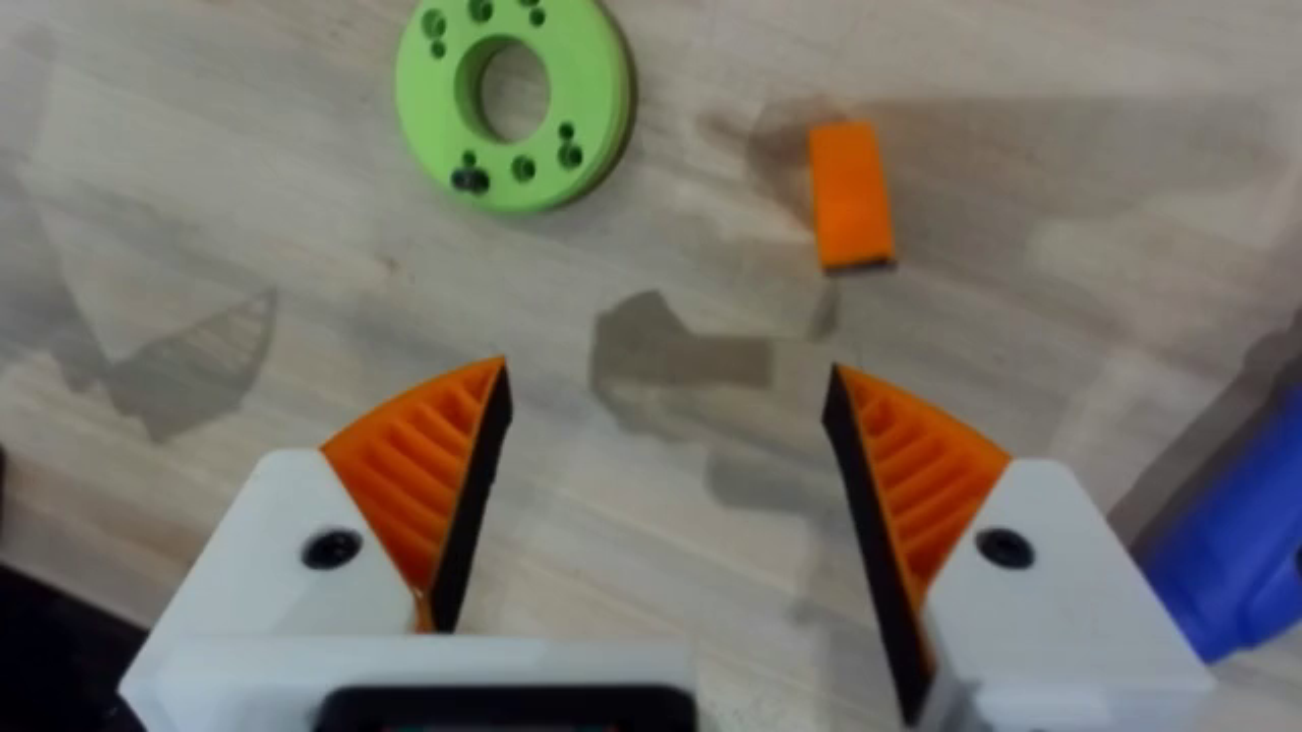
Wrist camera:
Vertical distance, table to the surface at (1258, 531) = 3.8 cm
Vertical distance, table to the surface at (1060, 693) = 22.2 cm
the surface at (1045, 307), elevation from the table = 0.0 cm
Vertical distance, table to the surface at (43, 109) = 0.0 cm
